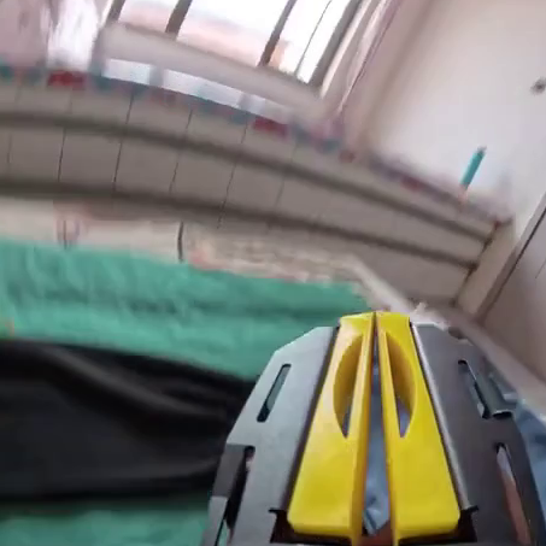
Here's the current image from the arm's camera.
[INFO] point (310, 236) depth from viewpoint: 2.17 meters
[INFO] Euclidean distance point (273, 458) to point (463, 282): 3.46 meters
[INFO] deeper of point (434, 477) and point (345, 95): point (345, 95)
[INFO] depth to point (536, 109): 2.40 meters
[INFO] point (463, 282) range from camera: 2.99 meters
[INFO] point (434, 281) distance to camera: 2.84 meters
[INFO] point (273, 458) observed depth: 0.07 meters
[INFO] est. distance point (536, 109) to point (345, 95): 2.48 meters
